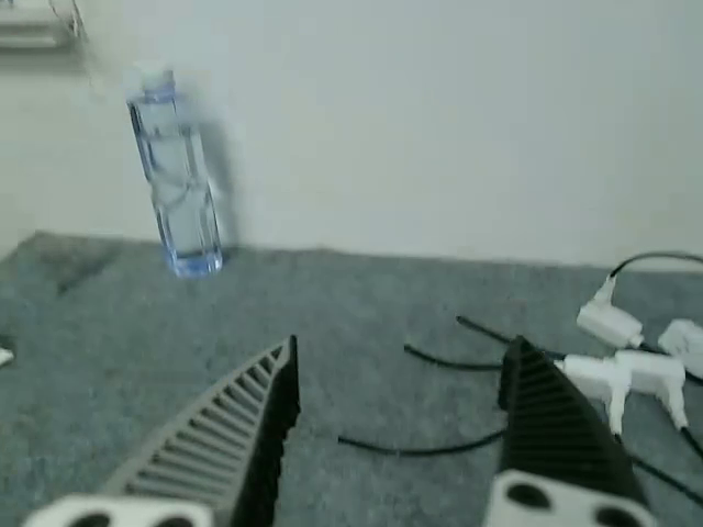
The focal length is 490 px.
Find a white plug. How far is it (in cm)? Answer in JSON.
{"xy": [657, 373], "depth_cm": 39.5}
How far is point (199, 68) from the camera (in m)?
0.513
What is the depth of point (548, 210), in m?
0.551
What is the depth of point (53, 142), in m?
0.576
